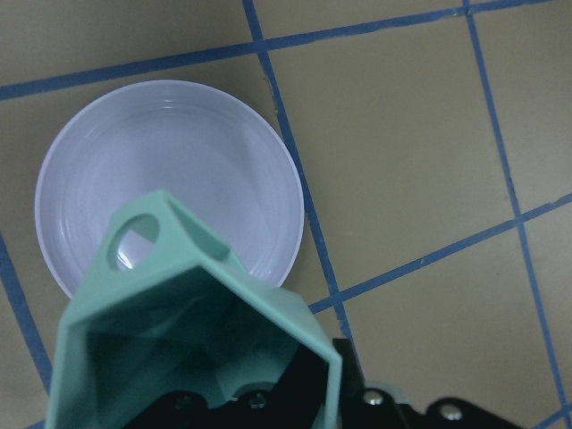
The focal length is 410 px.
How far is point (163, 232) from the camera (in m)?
0.135
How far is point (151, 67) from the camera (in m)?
0.332
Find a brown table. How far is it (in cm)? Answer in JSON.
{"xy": [420, 134], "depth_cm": 42.2}
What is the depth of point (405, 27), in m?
0.416
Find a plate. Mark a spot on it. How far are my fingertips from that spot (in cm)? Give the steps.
Where the fingertips would meet: pixel (320, 364), depth ≈ 16.0 cm
Plate: pixel (296, 197), depth ≈ 35.2 cm
Ahead = object depth − fingertip depth = 35.2 − 16.0 = 19.2 cm
Right of the fingertips ≈ -0.6 cm
Down from the fingertips ≈ -7.4 cm
Distance = √(ahead² + right² + down²) = √(19.2² + (-0.6)² + (-7.4)²) = 20.6 cm
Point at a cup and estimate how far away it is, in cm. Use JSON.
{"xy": [179, 331], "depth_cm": 17.5}
